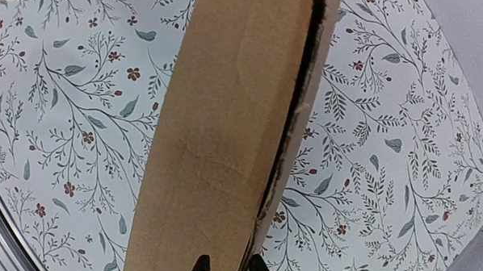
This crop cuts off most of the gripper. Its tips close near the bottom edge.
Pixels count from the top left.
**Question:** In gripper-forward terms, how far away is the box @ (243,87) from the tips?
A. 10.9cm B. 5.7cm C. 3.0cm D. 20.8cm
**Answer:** B. 5.7cm

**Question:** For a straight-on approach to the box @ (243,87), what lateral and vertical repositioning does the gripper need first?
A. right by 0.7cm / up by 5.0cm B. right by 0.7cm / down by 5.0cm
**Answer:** A. right by 0.7cm / up by 5.0cm

